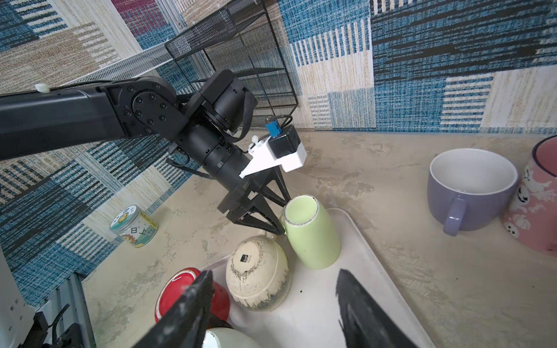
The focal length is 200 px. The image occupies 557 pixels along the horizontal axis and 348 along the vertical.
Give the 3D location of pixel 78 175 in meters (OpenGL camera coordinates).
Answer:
(-0.584, -0.010, -0.579)

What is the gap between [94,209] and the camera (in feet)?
2.026

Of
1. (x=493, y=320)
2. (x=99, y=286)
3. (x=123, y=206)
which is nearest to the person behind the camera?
(x=493, y=320)

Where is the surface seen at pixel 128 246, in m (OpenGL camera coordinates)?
(-0.443, -0.212, -0.589)

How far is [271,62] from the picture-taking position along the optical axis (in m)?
0.607

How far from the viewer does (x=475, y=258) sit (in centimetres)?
27.0

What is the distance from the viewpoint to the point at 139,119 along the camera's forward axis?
22.6 centimetres

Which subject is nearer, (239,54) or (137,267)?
(137,267)

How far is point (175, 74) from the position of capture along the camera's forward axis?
735 millimetres

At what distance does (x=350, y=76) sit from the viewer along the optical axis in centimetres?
51.7

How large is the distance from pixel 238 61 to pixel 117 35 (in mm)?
370

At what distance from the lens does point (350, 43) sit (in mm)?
467

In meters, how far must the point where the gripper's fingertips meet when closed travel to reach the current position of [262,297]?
0.216

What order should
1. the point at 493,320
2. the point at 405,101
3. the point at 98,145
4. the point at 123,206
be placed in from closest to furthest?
the point at 493,320 < the point at 405,101 < the point at 98,145 < the point at 123,206

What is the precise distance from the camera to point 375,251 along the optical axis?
0.322 meters

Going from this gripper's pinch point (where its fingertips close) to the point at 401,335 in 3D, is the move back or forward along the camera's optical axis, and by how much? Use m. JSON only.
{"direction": "back", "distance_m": 0.036}

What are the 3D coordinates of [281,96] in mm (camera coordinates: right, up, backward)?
(21, 239, -669)

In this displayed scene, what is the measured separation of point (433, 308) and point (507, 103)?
1.327 ft

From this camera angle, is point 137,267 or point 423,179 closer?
point 423,179

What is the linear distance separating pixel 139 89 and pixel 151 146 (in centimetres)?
57.8

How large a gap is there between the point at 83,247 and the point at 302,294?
0.707 metres

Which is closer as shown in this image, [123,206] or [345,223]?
[345,223]

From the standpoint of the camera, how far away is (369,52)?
45.9cm

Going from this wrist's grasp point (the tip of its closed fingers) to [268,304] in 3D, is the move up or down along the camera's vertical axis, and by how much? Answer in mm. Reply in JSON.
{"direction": "down", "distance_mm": 132}

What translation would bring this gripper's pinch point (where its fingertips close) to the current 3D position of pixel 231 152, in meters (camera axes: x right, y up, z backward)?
(-0.062, 0.075, -0.188)

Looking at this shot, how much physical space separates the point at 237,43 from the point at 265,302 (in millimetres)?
667

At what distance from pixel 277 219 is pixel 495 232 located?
31.6 cm
